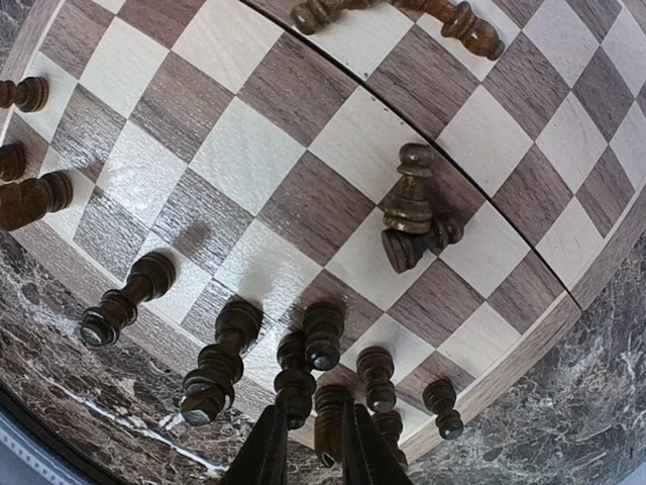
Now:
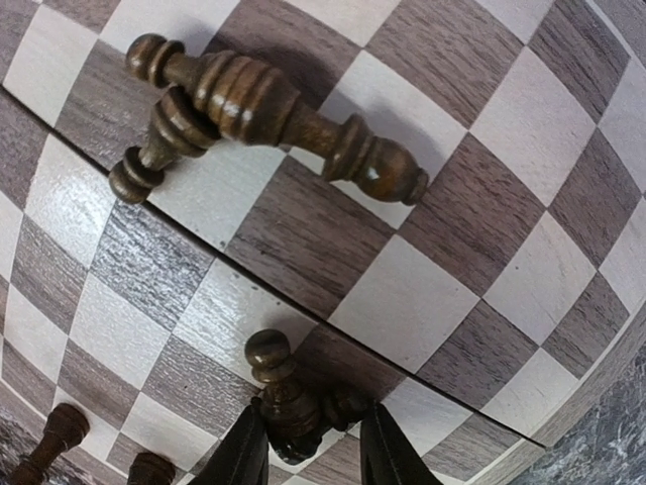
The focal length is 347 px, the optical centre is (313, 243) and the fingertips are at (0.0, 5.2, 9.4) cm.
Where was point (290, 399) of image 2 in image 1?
[415, 199]
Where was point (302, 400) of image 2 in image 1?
[424, 204]
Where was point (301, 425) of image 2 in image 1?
[418, 227]
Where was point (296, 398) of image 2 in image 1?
[420, 201]
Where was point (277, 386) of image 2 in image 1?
[413, 183]
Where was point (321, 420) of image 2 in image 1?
[430, 224]
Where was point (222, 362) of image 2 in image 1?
[347, 174]
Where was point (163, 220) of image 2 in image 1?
[319, 55]
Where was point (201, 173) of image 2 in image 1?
[355, 26]
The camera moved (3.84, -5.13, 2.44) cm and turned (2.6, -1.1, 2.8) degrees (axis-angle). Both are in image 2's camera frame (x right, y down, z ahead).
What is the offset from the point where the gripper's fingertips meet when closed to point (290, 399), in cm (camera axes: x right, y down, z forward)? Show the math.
Same point in image 1: (415, 199)
Lens distortion: small
Corrected for the turn = (415, 199) rotated by (-2.6, 1.1, -2.8) degrees = (420, 210)
Parallax in y = 210 - 399 = -189 px
Pixels from centre = 210 - 243 = -33 px
Depth = (focal length × move down - pixels from centre × move ahead) / parallax = (347 × (-5.13) - (-33) × 2.44) / (-189) = (-1780.11 - (-80.52)) / (-189) = -1699.59 / (-189) = 9.0 cm
Right of the camera ≈ -0.6 cm
Down from the camera ≈ 4.4 cm
From the fingertips = (right, down, depth) - fingertips = (-0.6, 4.4, 9.0) - (0.0, 5.2, 9.4) = (-0.6, -0.8, -0.4) cm
Is that point where the fingertips would close? yes
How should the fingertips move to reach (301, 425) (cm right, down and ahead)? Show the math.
Same point in image 1: (418, 227)
Lens distortion: too large to triangulate
Estimated depth ≈ 8.1 cm
Right of the camera ≈ -0.3 cm
Down from the camera ≈ 4.7 cm
From the fingertips = (right, down, depth) - fingertips = (-0.3, 4.7, 8.1) - (0.0, 5.2, 9.4) = (-0.3, -0.5, -1.3) cm
Is that point where the fingertips would close? yes
